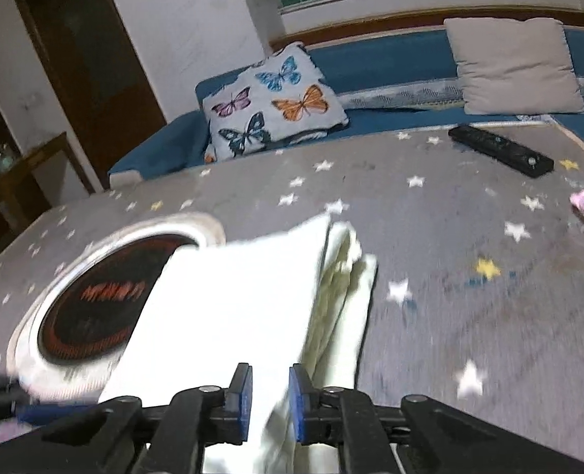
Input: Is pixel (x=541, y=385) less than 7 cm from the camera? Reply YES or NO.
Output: NO
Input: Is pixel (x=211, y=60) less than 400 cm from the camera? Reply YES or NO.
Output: YES
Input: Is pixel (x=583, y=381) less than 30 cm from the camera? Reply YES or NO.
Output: YES
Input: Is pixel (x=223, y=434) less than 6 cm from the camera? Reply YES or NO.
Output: NO
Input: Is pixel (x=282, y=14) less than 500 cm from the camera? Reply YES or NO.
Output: YES
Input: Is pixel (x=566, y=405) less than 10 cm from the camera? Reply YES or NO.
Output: NO
